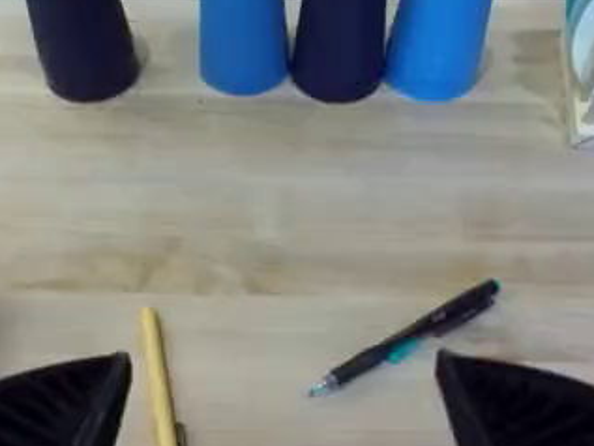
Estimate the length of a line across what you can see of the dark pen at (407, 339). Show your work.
Actual size ≈ 14.0 cm
Edge pixels: (310, 393), (499, 288)
Apparent size = √((499 - 310)² + (393 - 288)²) = 216 px
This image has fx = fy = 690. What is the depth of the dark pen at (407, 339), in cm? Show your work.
Depth = focal length × actual size / apparent size = 690 × 14.0 / 216 = 44.7 cm
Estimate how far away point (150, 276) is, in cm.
45.2
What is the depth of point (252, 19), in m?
0.492
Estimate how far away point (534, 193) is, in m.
0.491
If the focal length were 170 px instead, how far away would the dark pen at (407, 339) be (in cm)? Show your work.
Depth = focal length × actual size / apparent size = 170 × 14.0 / 216 = 11.0 cm
